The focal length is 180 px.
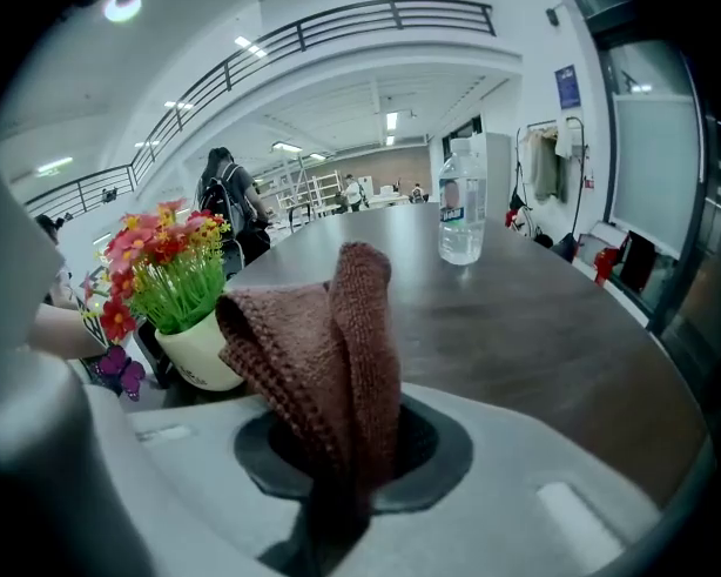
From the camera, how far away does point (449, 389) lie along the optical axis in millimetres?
119

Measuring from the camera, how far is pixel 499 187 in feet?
6.973

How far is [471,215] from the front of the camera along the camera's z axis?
23.5cm

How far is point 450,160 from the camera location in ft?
0.712

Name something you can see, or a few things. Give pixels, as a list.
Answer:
- pot [203,347]
- clear water bottle [462,217]
- purple butterfly ornament [118,370]
- folded brown knitted cloth [332,341]
